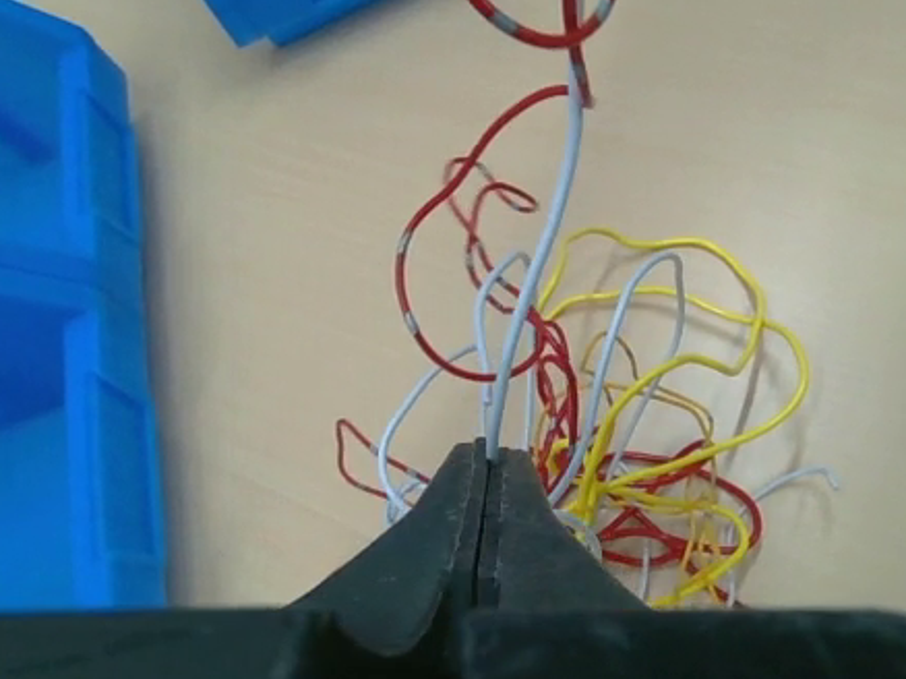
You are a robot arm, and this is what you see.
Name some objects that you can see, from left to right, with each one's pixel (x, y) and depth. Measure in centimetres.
- red wire: [522, 201]; 35.6 cm
- red wire: [675, 545]; 28.6 cm

